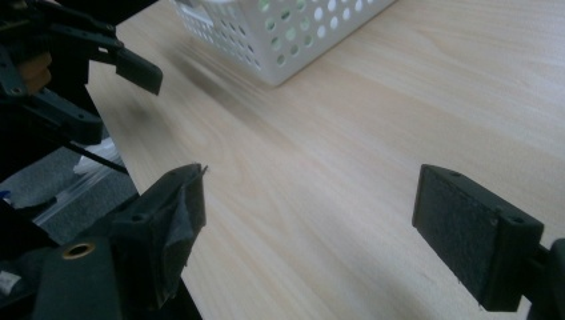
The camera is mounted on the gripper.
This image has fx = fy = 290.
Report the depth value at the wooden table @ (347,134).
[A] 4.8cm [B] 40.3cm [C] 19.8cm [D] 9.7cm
C
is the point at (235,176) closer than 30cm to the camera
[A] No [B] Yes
B
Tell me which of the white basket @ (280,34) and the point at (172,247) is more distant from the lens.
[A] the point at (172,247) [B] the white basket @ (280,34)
B
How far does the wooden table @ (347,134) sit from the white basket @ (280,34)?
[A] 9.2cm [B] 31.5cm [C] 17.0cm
A
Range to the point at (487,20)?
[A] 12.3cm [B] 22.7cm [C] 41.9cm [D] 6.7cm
B
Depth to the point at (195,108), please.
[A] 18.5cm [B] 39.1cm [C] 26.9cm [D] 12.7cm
C
